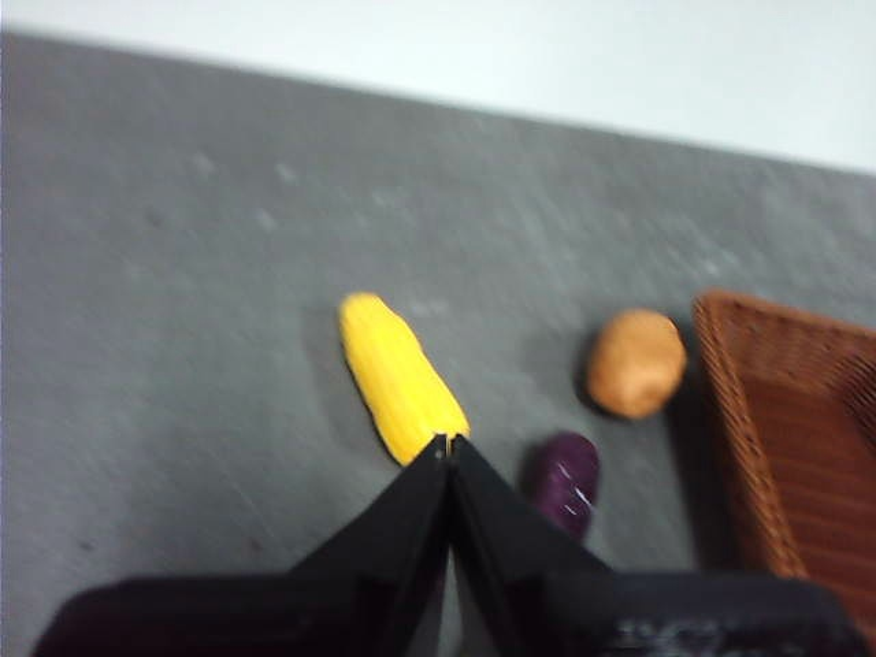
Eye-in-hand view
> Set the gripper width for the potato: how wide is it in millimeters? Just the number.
59
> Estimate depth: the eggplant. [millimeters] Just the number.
330
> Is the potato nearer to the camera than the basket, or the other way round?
potato
